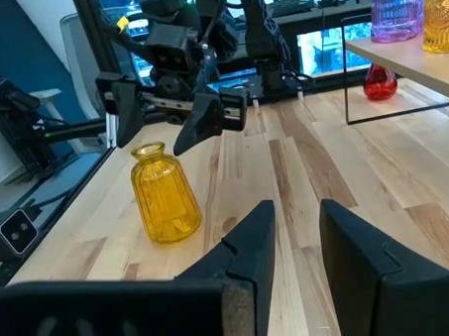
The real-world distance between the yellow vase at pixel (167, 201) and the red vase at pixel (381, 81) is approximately 50 cm.
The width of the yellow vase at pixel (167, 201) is 6 cm.
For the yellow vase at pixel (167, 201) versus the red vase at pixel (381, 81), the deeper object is the red vase.
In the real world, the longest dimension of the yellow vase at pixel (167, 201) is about 11 cm.
